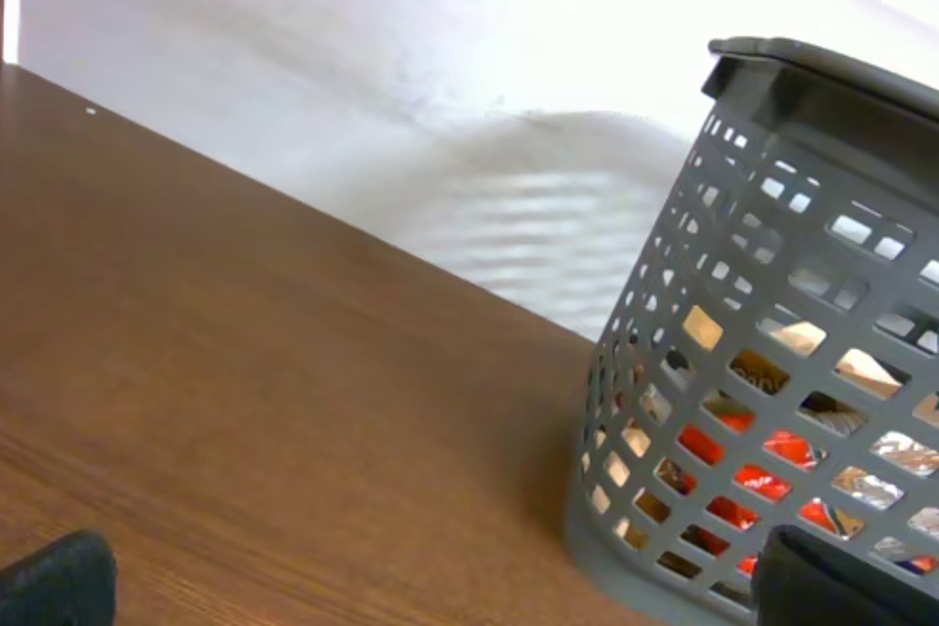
- At what distance from the camera does the basket at (825, 394) appear in m?
- 0.252 m
- What side-to-side motion aligns the claw with the basket at (825, 394) in m?
- Right by 0.152 m
